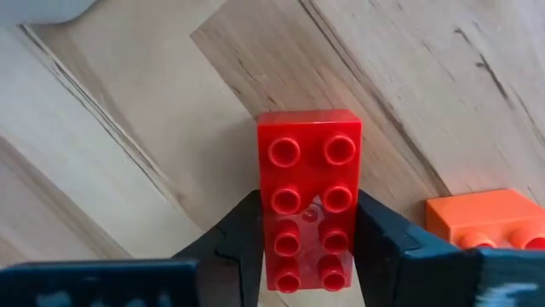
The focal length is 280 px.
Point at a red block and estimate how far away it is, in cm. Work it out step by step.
Position in the image: (309, 140)
Endpoints: (262, 201), (356, 201)
Apparent size = 356 − 262 = 94 px
Actual size ≈ 3.0 cm
Depth = focal length × actual size / apparent size = 280 × 3.0 / 94 = 8.9 cm
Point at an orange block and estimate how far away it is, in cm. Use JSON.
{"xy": [495, 218], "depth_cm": 9.1}
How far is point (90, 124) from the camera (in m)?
0.106
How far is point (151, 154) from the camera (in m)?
0.109
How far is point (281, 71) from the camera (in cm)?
9.5
